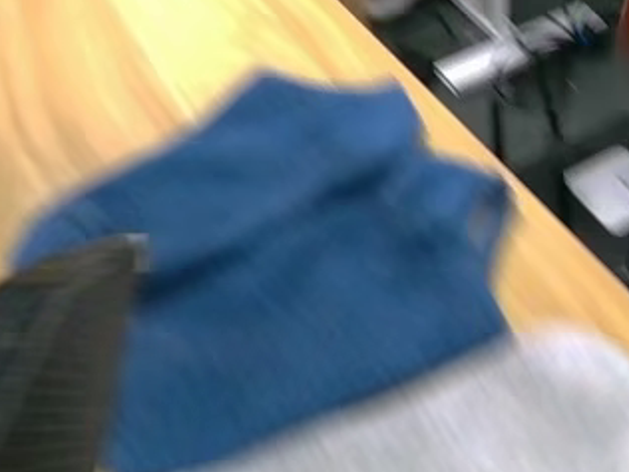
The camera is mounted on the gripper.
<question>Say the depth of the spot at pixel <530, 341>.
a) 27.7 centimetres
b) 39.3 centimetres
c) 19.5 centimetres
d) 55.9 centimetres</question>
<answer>a</answer>
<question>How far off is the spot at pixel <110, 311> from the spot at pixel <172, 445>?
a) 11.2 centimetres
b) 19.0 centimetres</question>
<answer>b</answer>
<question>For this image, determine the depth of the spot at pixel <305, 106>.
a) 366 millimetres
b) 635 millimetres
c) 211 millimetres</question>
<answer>a</answer>
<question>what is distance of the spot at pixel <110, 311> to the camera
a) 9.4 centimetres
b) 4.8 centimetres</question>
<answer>a</answer>
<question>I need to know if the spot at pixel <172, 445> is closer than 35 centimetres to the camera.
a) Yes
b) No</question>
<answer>a</answer>
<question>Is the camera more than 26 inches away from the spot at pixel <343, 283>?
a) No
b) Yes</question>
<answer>a</answer>
